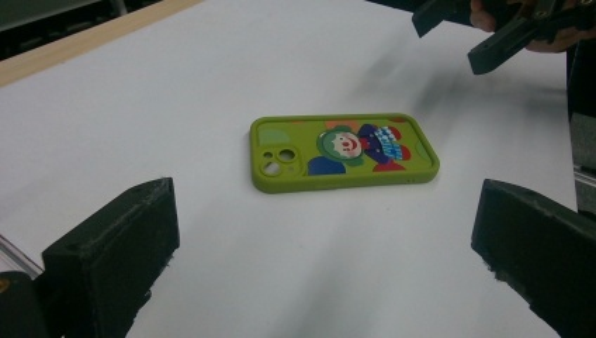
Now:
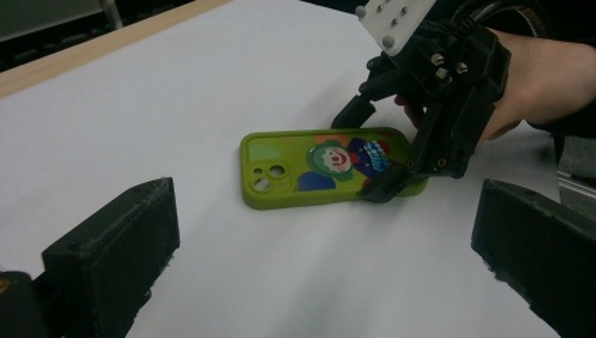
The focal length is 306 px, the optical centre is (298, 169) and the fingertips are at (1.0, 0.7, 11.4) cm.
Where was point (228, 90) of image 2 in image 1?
[237, 75]
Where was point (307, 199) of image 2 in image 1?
[317, 183]
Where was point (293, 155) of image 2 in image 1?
[303, 140]
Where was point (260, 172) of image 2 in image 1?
[270, 156]
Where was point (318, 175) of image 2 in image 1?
[328, 160]
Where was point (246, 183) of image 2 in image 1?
[256, 167]
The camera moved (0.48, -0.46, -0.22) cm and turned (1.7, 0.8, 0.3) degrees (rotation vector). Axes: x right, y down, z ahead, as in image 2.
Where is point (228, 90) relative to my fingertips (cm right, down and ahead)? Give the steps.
Same point in image 1: (237, 75)
Lens distortion: small
Corrected for the turn = (237, 75) rotated by (-1.7, -0.8, -0.3) degrees = (233, 85)
Shift in x = 233 - 228 = 5 px, too small to triangulate
Depth ≈ 33.6 cm
Right of the camera = (x - centre x) · depth / focal length = (228 - 298) · 33.6 / 306 = -7.7 cm
Down from the camera = (y - centre y) · depth / focal length = (90 - 169) · 33.6 / 306 = -8.7 cm
From the fingertips = (right, down, depth) - fingertips = (-7.7, -8.7, 33.6) - (1.0, 0.7, 11.4) = (-8.7, -9.4, 22.2) cm
Would closing now pinch that exact spot? no
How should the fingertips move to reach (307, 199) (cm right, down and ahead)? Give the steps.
Same point in image 1: (317, 183)
Lens distortion: small
Corrected for the turn = (317, 183) rotated by (-1.7, -0.8, -0.3) degrees = (313, 192)
Shift in y = 192 - 199 = -7 px, too small to triangulate
Depth ≈ 23.1 cm
Right of the camera = (x - centre x) · depth / focal length = (307 - 298) · 23.1 / 306 = 0.7 cm
Down from the camera = (y - centre y) · depth / focal length = (199 - 169) · 23.1 / 306 = 2.3 cm
From the fingertips = (right, down, depth) - fingertips = (0.7, 2.3, 23.1) - (1.0, 0.7, 11.4) = (-0.3, 1.6, 11.7) cm
Would closing now pinch that exact spot? no
